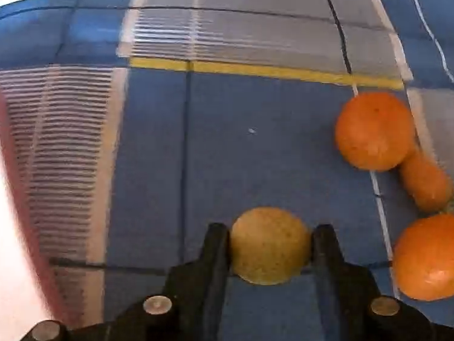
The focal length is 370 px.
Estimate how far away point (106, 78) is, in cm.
18.0
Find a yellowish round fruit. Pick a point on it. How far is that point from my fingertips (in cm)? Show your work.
Where the fingertips would meet: at (267, 232), depth ≈ 13.1 cm
Yellowish round fruit: at (269, 240), depth ≈ 10.7 cm
Forward = object depth - fingertip depth = 10.7 - 13.1 = -2.4 cm
Right of the fingertips ≈ 0.1 cm
Down from the fingertips ≈ -0.4 cm
Distance = √(forward² + right² + down²) = √((-2.4)² + 0.1² + (-0.4)²) = 2.4 cm
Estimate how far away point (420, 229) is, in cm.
14.0
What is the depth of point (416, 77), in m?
0.22
